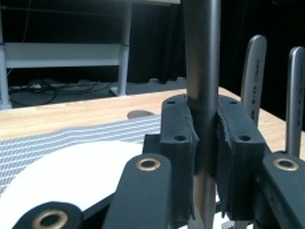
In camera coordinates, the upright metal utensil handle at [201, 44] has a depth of 0.08 metres.
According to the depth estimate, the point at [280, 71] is 1.32 metres from the camera.
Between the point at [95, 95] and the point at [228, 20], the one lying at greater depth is the point at [95, 95].
